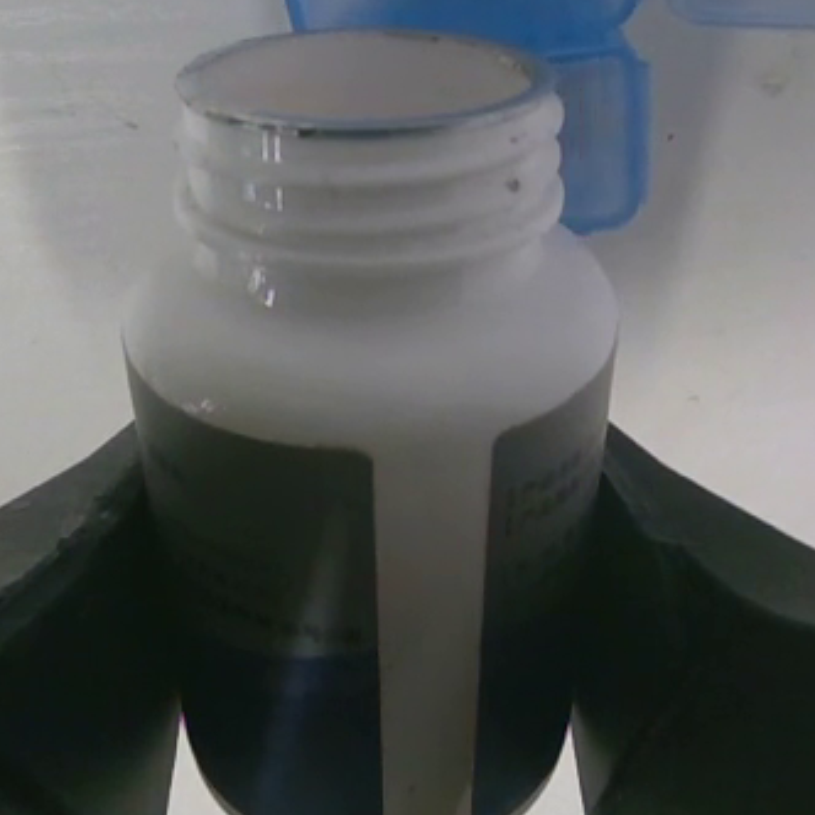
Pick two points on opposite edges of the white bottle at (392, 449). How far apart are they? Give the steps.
Actual size: about 4.5 cm
Opposite edges: (143, 449), (600, 449)
Size in pixels = 600 - 143 = 457 px
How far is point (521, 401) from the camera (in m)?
0.083
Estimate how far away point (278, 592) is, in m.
0.089
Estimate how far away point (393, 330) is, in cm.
8.1
